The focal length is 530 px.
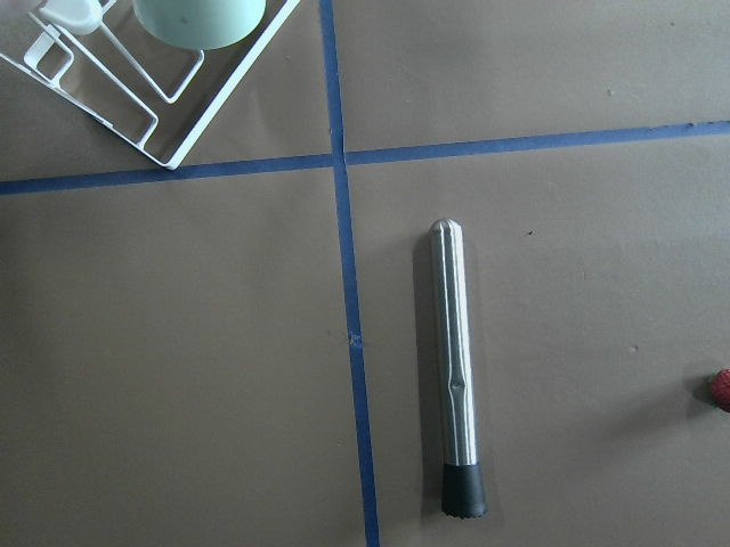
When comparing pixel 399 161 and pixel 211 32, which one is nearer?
pixel 211 32

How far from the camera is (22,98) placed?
38.7 cm

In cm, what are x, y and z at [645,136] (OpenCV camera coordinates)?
(20.8, -10.5, 39.4)

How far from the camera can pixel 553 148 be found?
394 mm

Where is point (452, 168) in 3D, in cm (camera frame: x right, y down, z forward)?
(6.4, -8.0, 39.2)

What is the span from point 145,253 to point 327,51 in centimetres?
20.0

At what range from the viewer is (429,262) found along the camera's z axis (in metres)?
0.39

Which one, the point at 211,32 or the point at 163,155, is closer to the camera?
the point at 211,32

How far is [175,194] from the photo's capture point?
0.39 meters

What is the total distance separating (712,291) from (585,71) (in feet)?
0.62

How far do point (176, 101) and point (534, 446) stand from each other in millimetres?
364

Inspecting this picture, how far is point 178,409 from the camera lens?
0.39m

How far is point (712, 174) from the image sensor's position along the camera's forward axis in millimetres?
395

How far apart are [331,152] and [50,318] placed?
0.24 meters

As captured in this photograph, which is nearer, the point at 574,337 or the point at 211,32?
the point at 211,32

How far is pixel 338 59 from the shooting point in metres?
0.39

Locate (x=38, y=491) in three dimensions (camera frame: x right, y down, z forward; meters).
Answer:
(-0.236, 0.156, 0.381)

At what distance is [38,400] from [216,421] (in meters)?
0.13

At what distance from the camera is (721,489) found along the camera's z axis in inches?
15.35

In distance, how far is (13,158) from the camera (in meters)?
0.39

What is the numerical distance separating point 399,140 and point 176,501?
310mm
